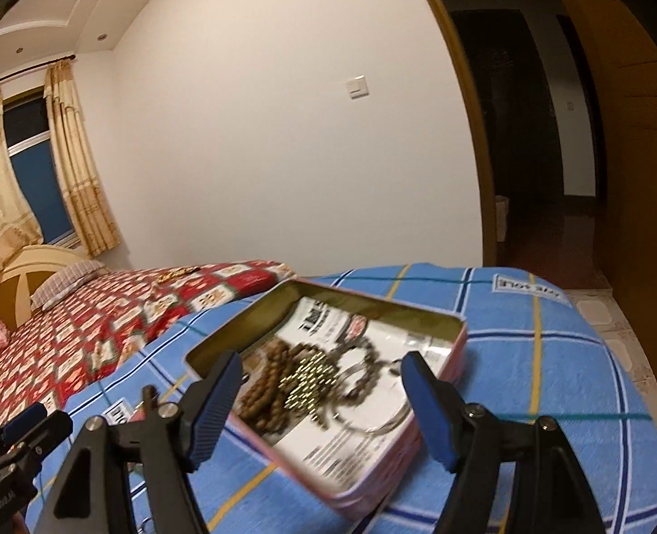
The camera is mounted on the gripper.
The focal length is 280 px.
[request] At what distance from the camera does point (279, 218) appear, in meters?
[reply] 1.532m
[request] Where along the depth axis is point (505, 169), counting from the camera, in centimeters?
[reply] 208.8cm
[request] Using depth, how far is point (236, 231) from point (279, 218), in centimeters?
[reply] 37.6cm
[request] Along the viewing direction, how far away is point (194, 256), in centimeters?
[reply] 204.1cm
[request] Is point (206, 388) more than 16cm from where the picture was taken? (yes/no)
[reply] no
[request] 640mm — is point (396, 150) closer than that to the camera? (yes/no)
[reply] no
